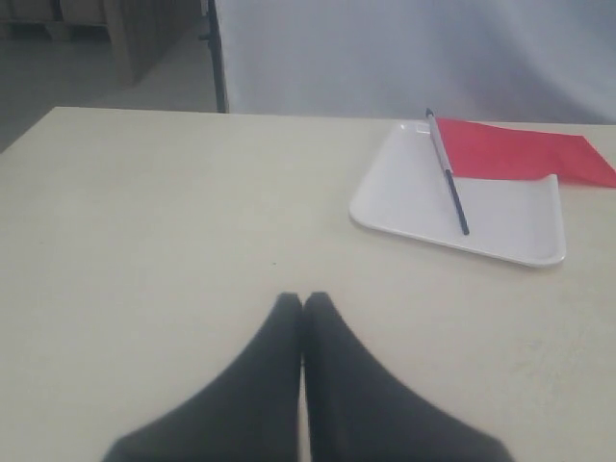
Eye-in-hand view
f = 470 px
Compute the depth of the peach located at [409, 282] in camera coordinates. I don't see a peach.
Roughly how far is point [469, 307] from point [423, 22] in the actual scene? Roughly 61.6 cm in a straight line.
need distance point [405, 252] to the tray located at [404, 197] roughly 8.7 cm
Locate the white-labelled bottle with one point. This image doesn't seem to have a white-labelled bottle in it.
